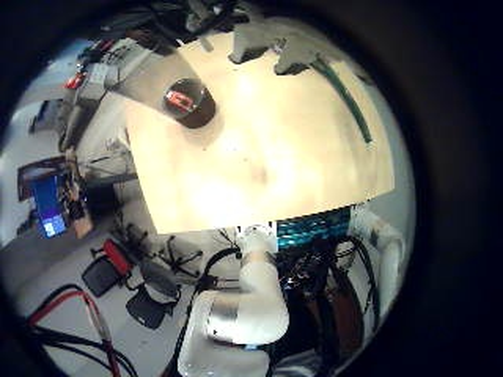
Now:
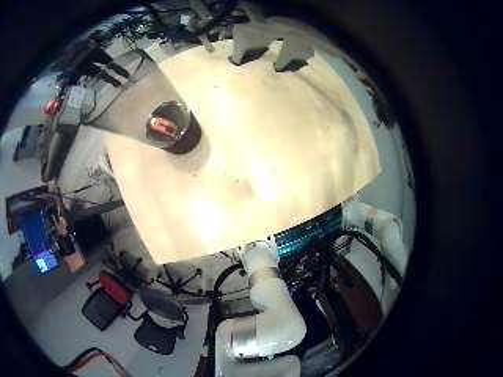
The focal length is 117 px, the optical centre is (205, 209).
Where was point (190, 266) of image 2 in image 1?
[193, 246]
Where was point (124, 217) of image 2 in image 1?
[136, 191]
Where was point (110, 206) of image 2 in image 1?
[124, 178]
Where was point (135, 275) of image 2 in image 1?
[140, 249]
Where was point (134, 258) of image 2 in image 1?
[140, 232]
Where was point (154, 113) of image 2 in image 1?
[172, 88]
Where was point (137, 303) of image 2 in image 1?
[136, 275]
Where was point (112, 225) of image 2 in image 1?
[123, 198]
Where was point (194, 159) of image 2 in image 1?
[206, 134]
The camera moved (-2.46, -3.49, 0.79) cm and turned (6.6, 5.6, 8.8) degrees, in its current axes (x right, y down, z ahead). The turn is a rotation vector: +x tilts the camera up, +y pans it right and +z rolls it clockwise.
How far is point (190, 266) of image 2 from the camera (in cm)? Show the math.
In image 1: (193, 246)
Lens distortion: small
With the camera's turn undone = (193, 246) rotated by (-6.6, -5.6, -8.8) degrees = (188, 264)
Parallax in x = 188 - 190 = -2 px, too small to triangulate
Depth by eye ≈ 130.5 cm
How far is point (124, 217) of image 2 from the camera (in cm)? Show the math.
In image 1: (136, 191)
Lens distortion: too large to triangulate
Depth by eye ≈ 132.6 cm
